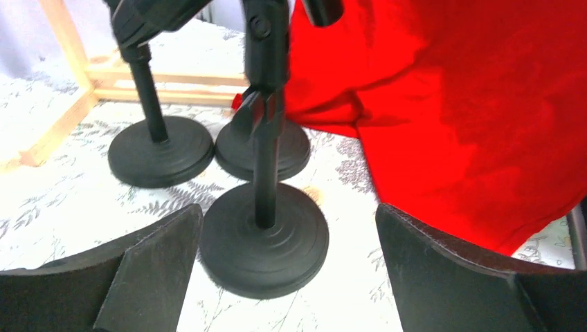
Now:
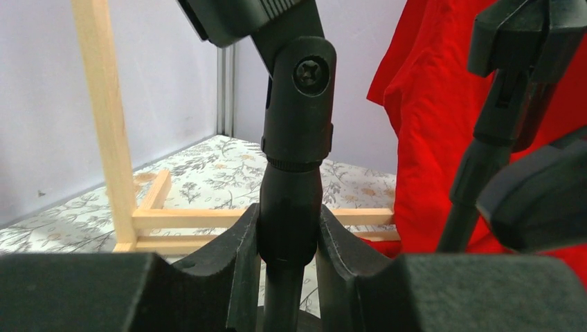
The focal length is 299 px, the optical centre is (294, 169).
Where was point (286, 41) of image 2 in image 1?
moved
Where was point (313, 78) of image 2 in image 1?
moved
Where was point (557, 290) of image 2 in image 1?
on the gripper
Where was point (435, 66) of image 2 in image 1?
out of view
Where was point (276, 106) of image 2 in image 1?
moved
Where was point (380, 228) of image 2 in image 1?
hidden
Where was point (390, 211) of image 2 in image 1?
hidden
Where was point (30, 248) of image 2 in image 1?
[33, 91]
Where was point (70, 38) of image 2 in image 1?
out of view
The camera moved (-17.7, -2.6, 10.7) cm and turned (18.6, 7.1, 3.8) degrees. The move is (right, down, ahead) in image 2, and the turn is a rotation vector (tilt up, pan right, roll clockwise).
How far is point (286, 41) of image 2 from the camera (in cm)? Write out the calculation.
Match in image 1: it moved, so can't triangulate
Estimated depth ≈ 8.9 cm
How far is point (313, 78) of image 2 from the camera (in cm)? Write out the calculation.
Match in image 1: it moved, so can't triangulate
Estimated depth ≈ 9.1 cm
